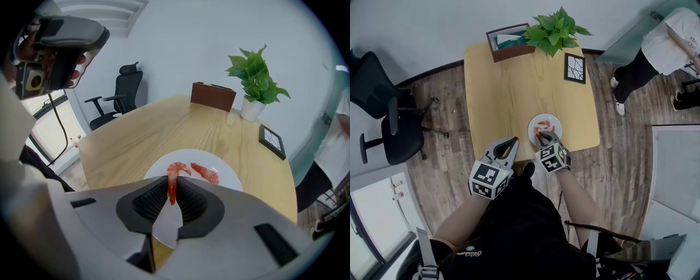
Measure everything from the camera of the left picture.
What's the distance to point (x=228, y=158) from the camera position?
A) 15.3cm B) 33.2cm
A

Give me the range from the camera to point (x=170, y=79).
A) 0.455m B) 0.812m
B

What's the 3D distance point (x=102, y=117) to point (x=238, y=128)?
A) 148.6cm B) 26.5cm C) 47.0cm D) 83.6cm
A

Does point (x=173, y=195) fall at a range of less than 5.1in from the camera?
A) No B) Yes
B

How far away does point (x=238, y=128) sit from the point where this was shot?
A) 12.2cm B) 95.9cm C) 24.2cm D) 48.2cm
C

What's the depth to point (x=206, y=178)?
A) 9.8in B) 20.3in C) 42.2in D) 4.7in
D

